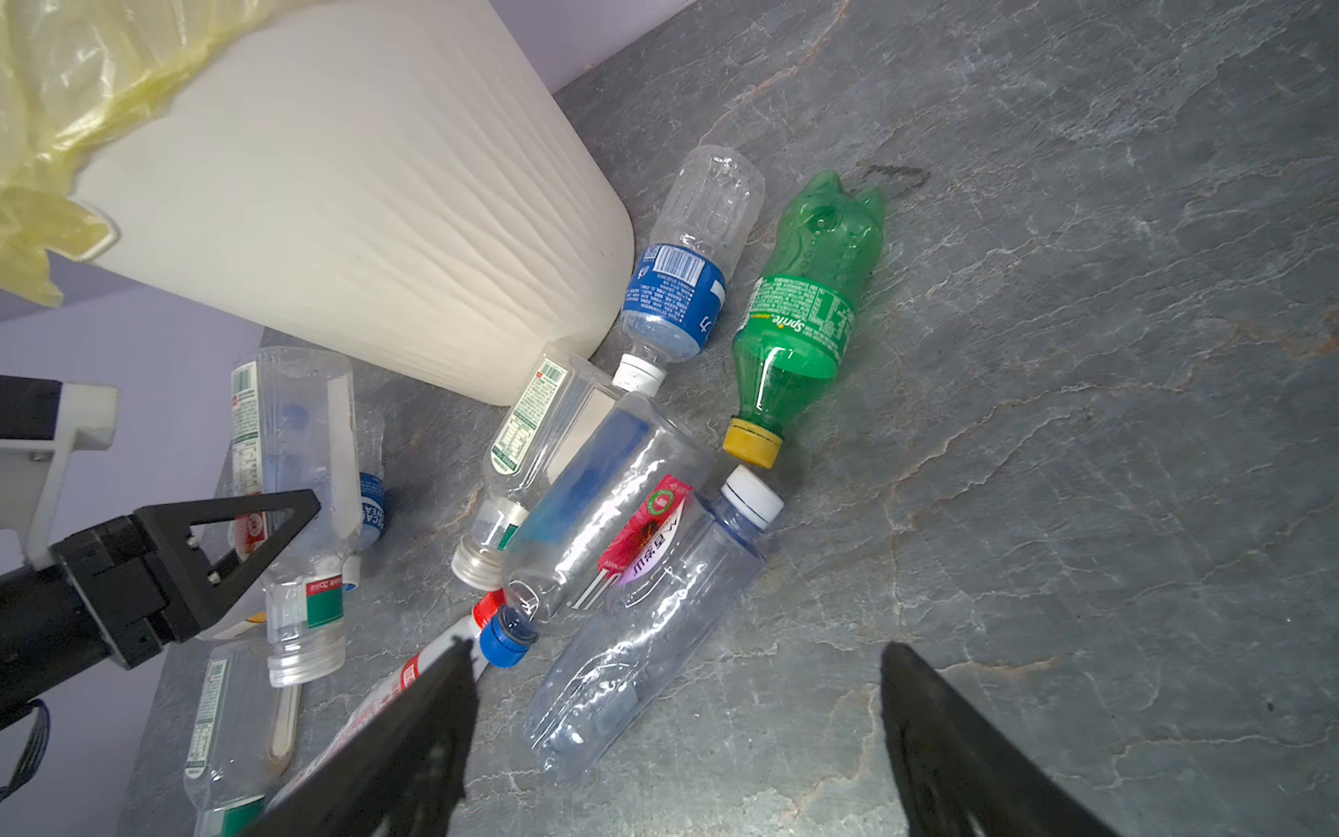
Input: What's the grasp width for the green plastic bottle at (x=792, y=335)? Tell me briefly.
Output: About 55 mm, judging by the image.
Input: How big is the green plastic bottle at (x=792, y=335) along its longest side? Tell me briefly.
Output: 148 mm, roughly.
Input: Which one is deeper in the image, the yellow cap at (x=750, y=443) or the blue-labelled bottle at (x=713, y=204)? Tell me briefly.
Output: The more distant is the blue-labelled bottle.
